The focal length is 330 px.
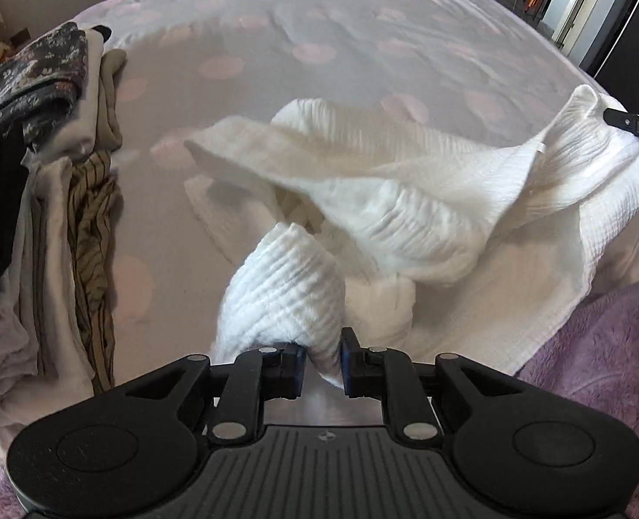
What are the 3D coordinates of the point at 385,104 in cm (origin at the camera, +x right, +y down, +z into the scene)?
(9.0, -21.2, 40.0)

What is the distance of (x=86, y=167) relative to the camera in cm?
28.6

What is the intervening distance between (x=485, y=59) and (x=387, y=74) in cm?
27.0

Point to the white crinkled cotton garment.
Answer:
[411,212]

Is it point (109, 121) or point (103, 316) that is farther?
point (109, 121)

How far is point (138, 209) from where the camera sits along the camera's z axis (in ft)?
1.022

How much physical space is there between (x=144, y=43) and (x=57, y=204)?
43.5 cm

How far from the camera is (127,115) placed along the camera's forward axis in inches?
14.51

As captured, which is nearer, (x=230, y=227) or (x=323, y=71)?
(x=230, y=227)

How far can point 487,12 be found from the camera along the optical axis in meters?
0.664

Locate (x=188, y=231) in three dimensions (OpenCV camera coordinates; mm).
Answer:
(-132, -28, 306)

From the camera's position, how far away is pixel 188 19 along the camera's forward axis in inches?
19.84

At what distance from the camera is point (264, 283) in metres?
0.135

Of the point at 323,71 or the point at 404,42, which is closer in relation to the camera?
the point at 323,71

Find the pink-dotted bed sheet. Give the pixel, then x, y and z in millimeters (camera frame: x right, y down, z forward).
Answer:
[368,55], at (80, -340, 459)

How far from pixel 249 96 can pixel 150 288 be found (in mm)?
282

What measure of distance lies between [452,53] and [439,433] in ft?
2.156

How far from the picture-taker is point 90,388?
206 millimetres

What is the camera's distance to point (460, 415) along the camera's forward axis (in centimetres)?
6.7
